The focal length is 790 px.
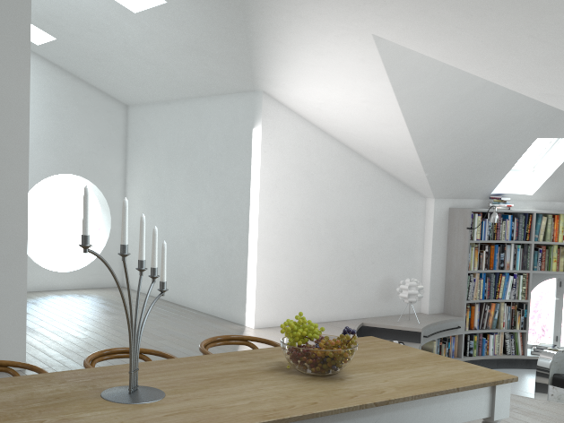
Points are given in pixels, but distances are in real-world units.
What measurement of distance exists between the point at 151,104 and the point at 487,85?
15.5 feet

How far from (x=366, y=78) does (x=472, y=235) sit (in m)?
3.58

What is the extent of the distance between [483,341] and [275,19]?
18.0ft

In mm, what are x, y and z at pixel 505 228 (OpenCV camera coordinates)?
(2841, 215, 10357)

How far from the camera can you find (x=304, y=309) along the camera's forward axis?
9185 millimetres

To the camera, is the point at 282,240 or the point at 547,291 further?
the point at 547,291

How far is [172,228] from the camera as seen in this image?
1026cm

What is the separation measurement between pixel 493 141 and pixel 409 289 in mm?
1952

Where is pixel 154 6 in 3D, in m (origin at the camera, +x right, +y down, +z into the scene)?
(-1.21, -1.94, 7.50)

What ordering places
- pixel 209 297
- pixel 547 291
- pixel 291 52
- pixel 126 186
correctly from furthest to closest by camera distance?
pixel 547 291 > pixel 126 186 > pixel 209 297 > pixel 291 52

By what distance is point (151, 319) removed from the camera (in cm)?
903

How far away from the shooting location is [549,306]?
26.0m

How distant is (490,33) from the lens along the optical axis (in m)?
5.80

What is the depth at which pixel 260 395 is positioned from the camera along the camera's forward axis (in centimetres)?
331

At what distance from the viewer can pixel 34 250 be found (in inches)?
620

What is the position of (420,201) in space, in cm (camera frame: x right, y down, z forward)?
(174, -13, 1020)

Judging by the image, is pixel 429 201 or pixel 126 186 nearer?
pixel 429 201

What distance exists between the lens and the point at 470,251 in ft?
33.3

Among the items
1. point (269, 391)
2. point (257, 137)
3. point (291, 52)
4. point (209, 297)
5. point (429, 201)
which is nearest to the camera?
point (269, 391)

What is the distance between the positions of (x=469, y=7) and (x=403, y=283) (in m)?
4.71

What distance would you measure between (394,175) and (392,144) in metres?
1.09

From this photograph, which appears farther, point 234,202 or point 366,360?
point 234,202

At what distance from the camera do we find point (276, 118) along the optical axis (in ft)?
28.8
